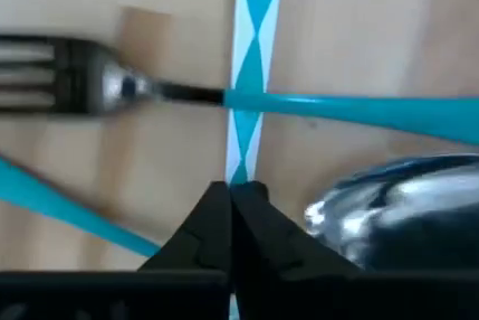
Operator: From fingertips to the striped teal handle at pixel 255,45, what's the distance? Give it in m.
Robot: 0.045
